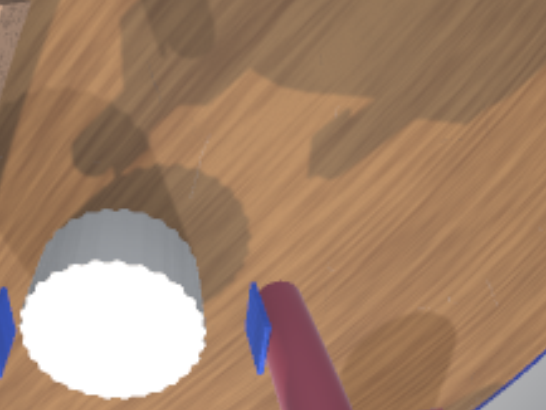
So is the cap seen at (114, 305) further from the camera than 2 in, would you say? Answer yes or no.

yes

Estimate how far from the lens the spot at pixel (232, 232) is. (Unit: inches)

5.9 in

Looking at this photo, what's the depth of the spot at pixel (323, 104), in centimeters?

13.8 cm

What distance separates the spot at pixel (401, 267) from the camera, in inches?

6.8 in

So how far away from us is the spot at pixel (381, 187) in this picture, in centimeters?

15.6 cm

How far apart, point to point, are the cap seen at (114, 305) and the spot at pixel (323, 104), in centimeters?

8.3 cm

